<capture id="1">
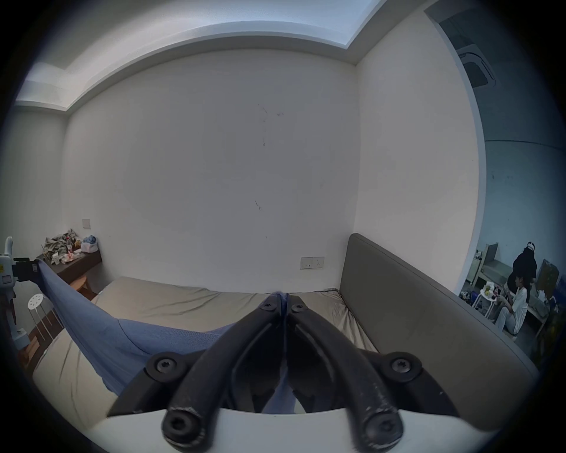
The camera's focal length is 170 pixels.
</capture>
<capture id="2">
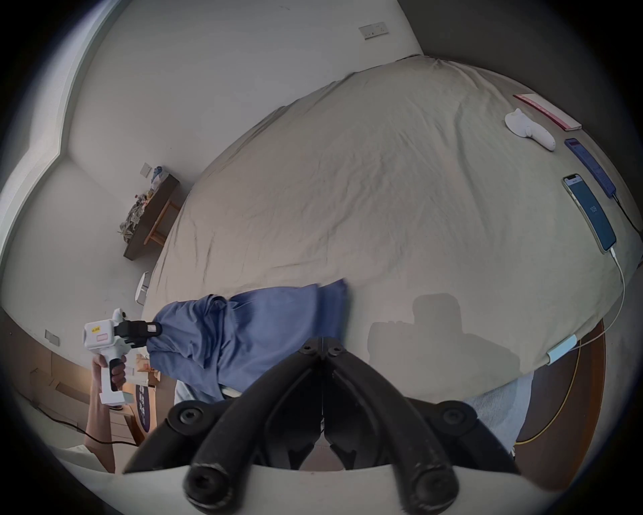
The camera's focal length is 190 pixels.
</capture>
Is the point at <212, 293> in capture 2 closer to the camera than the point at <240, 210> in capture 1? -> yes
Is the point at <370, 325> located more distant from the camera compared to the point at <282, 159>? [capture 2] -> no
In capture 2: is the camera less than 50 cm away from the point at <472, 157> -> yes
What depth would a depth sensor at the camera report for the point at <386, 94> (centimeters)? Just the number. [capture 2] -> 47.9
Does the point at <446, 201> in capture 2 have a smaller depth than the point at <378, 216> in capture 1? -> yes
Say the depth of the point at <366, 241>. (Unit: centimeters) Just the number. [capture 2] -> 26.9
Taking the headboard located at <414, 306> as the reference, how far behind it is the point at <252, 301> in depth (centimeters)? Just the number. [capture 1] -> 61.7
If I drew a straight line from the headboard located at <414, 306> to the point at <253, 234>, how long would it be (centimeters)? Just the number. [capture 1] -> 98.8
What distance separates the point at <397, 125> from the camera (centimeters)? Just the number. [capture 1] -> 63.5
